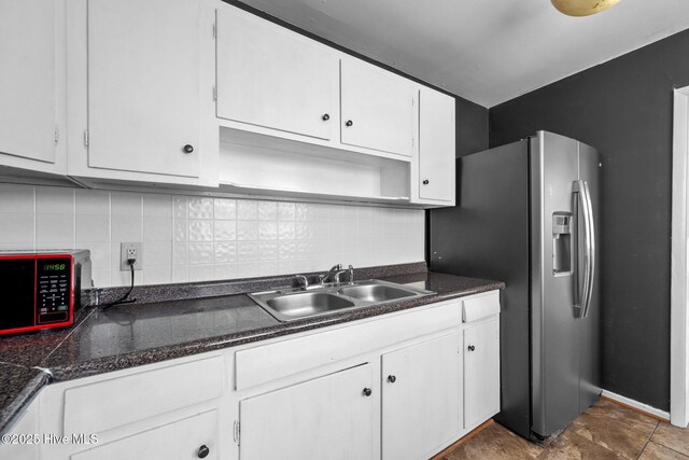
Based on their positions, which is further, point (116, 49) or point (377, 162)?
point (377, 162)

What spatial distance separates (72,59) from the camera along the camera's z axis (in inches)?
38.3

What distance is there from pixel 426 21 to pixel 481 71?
30.9 inches

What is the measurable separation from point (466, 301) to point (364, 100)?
1.27 m

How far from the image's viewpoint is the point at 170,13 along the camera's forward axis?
1.12m

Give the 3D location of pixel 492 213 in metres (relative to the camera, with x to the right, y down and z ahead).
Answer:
(0.96, -0.10, 1.87)

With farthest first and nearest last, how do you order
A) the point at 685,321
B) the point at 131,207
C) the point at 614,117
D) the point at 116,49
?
the point at 614,117, the point at 685,321, the point at 131,207, the point at 116,49

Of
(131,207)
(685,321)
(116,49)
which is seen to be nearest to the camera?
(116,49)

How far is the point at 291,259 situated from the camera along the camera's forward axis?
5.68 feet

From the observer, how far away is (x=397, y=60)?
2098 mm

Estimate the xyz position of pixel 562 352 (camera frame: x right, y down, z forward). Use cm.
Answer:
(130, 73, 171)

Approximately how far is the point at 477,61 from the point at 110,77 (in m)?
2.20

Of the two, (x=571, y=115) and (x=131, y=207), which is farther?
(x=571, y=115)

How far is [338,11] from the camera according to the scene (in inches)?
63.3

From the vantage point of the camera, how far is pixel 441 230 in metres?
2.26

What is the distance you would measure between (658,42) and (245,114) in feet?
8.69

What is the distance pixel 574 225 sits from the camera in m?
1.78

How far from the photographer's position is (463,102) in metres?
2.65

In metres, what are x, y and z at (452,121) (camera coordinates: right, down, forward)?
(0.77, -0.78, 2.06)

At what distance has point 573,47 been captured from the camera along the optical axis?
195 cm

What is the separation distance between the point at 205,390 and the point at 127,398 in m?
0.19

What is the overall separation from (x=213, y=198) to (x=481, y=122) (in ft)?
8.48

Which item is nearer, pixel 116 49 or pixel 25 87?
pixel 25 87
